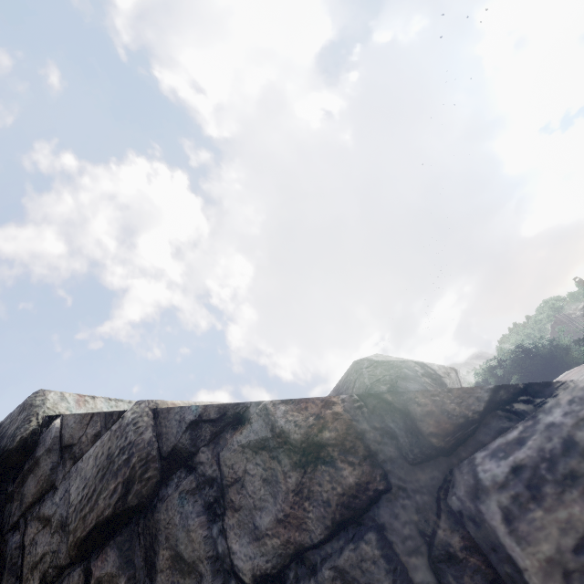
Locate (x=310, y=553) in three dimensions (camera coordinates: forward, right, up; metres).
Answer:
(0.86, 0.06, -0.77)

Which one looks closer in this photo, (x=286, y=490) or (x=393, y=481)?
(x=393, y=481)

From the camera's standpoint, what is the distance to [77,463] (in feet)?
5.25

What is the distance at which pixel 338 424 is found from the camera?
958 mm

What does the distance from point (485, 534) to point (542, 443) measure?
241 mm

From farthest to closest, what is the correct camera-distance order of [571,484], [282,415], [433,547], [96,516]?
1. [96,516]
2. [282,415]
3. [433,547]
4. [571,484]

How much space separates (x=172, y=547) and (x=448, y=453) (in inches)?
43.2

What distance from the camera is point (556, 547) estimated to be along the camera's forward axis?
58 cm

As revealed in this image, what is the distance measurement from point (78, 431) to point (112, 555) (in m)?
0.80

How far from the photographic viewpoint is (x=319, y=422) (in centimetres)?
99

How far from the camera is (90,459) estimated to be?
5.06 feet

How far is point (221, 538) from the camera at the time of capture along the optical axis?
1.03m

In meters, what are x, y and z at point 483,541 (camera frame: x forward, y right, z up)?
(0.66, 0.43, -0.56)

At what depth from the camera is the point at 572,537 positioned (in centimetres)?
57

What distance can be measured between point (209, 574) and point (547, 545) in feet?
3.33

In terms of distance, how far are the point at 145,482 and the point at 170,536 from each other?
0.24 meters

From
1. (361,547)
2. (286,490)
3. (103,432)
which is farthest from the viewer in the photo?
(103,432)

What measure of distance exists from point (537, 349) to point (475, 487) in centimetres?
3309

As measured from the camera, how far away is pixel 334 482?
2.95 feet

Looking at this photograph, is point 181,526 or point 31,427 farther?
point 31,427

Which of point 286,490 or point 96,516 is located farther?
point 96,516

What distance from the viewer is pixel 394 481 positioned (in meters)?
0.82

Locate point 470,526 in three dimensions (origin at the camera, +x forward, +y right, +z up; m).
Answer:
(0.68, 0.42, -0.55)
